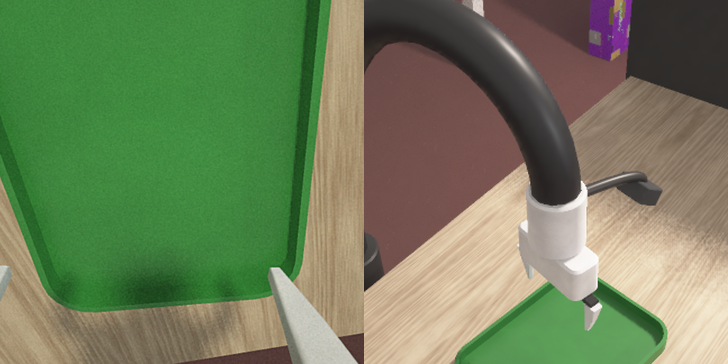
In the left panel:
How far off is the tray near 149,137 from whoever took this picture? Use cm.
23.8
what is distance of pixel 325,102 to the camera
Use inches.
9.2
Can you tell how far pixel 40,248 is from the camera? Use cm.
26.8
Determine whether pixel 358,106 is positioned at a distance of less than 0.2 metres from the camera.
no
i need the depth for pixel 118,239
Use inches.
11.0
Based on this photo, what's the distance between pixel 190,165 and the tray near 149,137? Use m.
0.033
